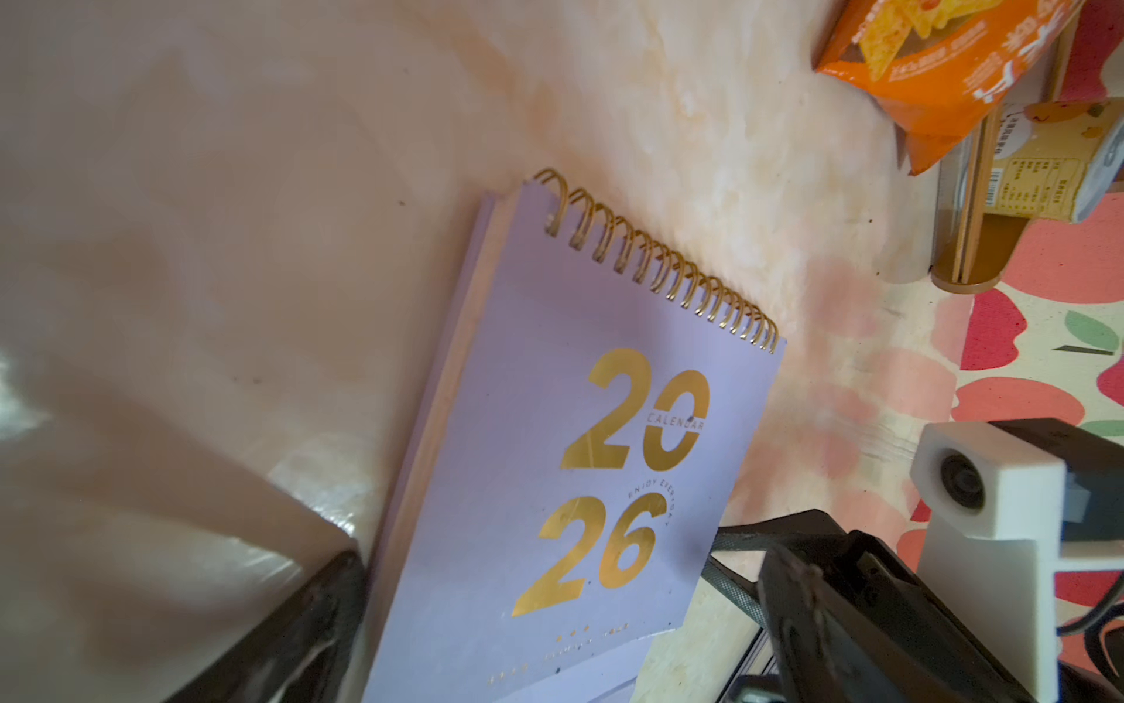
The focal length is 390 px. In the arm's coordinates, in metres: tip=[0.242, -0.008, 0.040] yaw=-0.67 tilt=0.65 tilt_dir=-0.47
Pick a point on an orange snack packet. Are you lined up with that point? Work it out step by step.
Orange snack packet: pixel (938, 57)
Spot straight below the gripper: (522, 526)
Error right in the picture ≈ 0.183 m
Error up in the picture ≈ 0.125 m
Picture right, in the arm's axes = (cos(yaw), sin(yaw)) = (cos(-0.67), sin(-0.67)) = (0.784, -0.621)
Picture up, in the arm's axes = (-sin(yaw), cos(yaw)) = (0.621, 0.784)
Move = error right × picture right + error up × picture up = 0.183 × (0.784, -0.621) + 0.125 × (0.621, 0.784) = (0.221, -0.016) m
Target = tip + move = (0.242, -0.008) + (0.221, -0.016) = (0.463, -0.024) m
Distance to move = √(0.221² + (-0.016)²) = 0.222 m
Lined up (within 0.02 m)? 0.222 ≥ 0.02, so no
